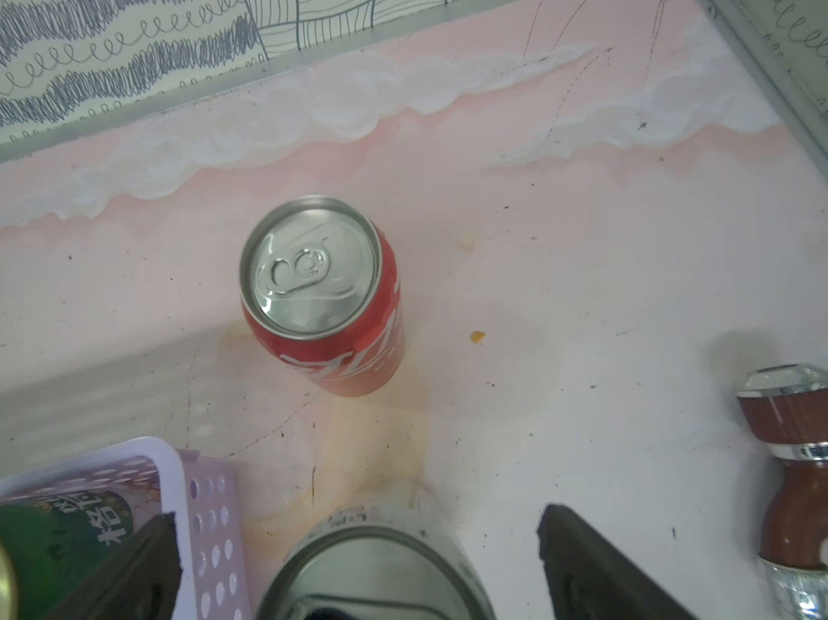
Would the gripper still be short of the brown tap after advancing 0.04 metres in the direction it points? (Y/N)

Y

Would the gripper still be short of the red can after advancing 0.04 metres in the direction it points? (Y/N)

Y

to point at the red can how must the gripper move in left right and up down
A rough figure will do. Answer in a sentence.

To face the red can head-on, the hand should translate 0.01 metres to the left and 0.03 metres up.

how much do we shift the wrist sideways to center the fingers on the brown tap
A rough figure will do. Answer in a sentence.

In the left-right direction, the brown tap is displaced from the claw by 0.20 metres to the right.

